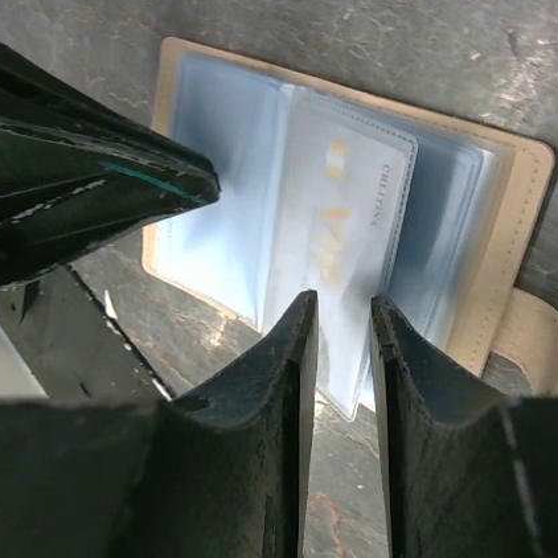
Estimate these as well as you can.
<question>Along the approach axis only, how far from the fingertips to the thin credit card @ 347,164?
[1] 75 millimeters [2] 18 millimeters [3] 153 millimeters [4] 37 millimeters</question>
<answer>[4] 37 millimeters</answer>
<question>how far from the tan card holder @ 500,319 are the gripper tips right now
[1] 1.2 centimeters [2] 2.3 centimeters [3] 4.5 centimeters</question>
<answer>[3] 4.5 centimeters</answer>
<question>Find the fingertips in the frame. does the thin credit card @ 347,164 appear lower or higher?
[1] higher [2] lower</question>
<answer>[1] higher</answer>
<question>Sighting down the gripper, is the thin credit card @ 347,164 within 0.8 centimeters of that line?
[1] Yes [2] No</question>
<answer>[2] No</answer>
